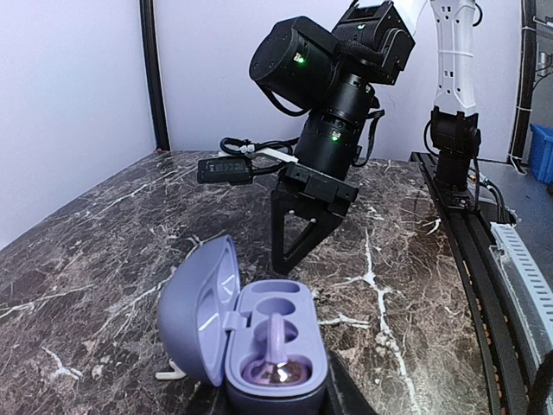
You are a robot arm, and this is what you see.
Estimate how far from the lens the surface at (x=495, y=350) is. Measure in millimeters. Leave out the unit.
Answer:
196
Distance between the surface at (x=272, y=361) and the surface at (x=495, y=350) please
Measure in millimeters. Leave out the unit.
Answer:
262
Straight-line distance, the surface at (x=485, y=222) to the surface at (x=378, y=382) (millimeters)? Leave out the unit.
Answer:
331
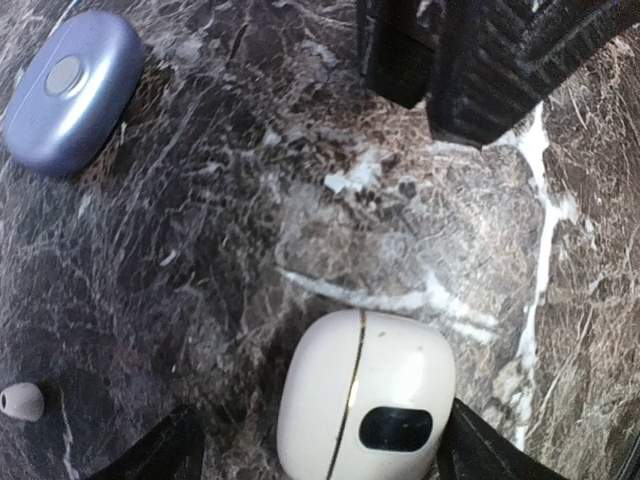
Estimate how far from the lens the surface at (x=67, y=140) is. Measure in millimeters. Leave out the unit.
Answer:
86
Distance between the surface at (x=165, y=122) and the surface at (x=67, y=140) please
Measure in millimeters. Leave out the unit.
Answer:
35
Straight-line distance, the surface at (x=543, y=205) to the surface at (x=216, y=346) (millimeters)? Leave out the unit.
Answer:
120
